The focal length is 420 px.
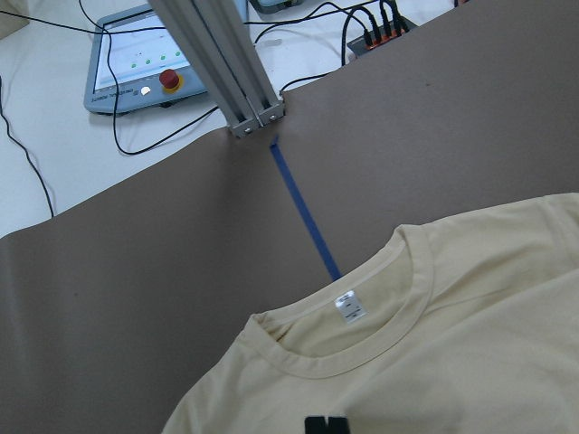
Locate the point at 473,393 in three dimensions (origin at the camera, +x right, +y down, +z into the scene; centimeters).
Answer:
(14.7, 14.3, 33.5)

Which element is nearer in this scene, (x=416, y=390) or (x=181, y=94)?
(x=416, y=390)

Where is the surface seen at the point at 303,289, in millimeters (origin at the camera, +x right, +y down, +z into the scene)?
(13, 73, 411)

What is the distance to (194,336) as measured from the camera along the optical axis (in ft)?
1.386

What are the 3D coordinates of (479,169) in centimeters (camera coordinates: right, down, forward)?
(18.5, -4.5, 41.1)

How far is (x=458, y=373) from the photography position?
0.343 m

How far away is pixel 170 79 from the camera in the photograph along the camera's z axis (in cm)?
64.9

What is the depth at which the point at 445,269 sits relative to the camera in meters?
0.383

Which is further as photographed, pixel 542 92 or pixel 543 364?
pixel 542 92

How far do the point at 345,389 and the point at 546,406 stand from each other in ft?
0.511

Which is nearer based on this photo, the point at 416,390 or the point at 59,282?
the point at 416,390

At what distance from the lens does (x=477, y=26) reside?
47.5 centimetres

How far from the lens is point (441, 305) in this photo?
0.372 metres

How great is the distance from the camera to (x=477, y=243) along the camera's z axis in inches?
15.15

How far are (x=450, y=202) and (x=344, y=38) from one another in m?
0.330

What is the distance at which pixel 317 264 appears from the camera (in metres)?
0.418

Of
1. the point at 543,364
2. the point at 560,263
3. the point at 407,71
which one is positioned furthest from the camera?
the point at 407,71

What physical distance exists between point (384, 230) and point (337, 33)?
0.372 m

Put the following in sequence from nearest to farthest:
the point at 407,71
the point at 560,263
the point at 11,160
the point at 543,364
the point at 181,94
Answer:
the point at 543,364
the point at 560,263
the point at 407,71
the point at 181,94
the point at 11,160

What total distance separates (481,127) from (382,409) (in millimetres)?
289

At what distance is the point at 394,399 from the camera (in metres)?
0.348

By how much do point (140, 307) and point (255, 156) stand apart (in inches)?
8.25

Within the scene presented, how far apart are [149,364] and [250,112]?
0.943ft
